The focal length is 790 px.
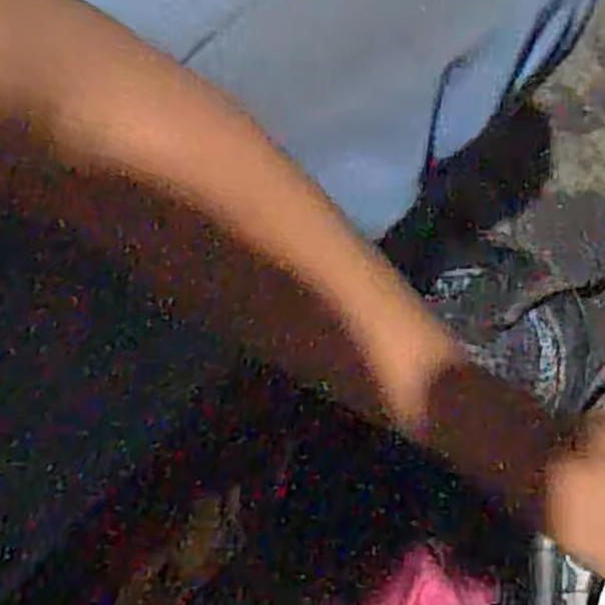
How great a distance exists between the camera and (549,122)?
29.87 inches

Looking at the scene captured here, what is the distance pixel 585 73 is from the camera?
2.474 feet

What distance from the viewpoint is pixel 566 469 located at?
1.160ft

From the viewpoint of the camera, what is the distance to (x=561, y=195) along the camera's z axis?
0.76 metres
